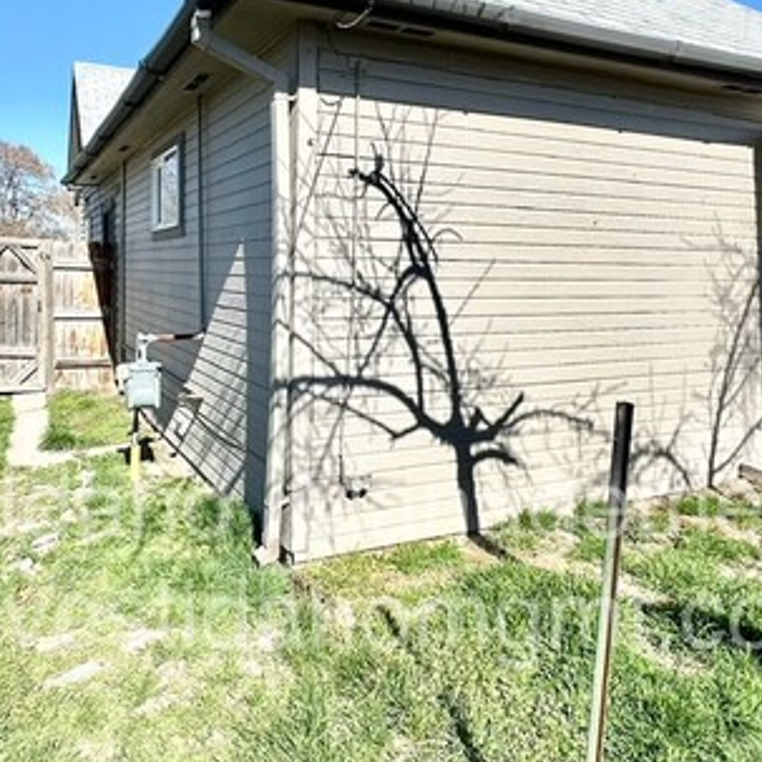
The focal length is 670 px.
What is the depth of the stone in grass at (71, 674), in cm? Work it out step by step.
Endpoints: (46, 687), (102, 665)
Real size ≈ 25.4 cm
Apparent size = √((102 − 46)² + (687 − 665)²) = 60 px
Distance = focal length × real size ÷ apparent size = 670 × 25.4 ÷ 60 = 283.6 cm
